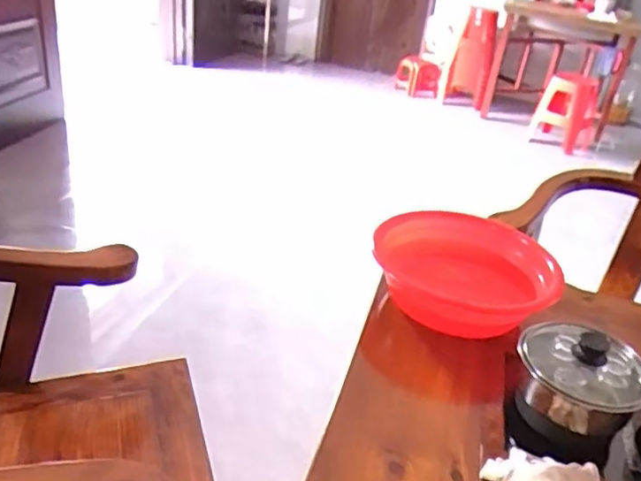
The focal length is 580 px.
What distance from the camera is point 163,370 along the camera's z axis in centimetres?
122.9

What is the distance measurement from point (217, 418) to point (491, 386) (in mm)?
1060

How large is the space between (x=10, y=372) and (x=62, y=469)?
54.5cm

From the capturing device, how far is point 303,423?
166.8cm

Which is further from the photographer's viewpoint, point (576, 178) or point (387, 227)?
point (576, 178)

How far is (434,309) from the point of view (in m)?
0.901

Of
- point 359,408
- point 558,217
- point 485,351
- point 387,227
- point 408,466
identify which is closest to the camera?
point 408,466

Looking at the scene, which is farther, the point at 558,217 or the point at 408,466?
the point at 558,217

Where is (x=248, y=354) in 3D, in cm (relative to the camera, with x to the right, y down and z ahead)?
(-21.8, 34.6, 177.4)

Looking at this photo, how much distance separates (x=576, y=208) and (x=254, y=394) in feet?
3.523

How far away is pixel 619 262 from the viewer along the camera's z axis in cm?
165.4

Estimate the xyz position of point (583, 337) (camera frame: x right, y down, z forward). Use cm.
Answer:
(34.7, 12.8, 76.5)

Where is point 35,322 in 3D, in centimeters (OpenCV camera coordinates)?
(-54.1, 15.6, 111.2)

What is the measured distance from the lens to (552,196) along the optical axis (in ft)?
5.264

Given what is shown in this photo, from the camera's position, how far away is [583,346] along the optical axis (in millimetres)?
767

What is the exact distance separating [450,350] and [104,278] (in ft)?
2.116

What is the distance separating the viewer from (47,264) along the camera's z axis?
1.057m

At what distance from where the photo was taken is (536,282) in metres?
1.010

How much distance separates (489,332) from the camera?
89.9 cm

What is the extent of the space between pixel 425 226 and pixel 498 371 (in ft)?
0.952

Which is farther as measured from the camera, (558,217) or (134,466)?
(558,217)

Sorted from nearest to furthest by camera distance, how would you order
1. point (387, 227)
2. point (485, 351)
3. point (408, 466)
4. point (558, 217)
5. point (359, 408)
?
point (408, 466) < point (359, 408) < point (485, 351) < point (387, 227) < point (558, 217)

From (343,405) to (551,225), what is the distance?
3.536 ft
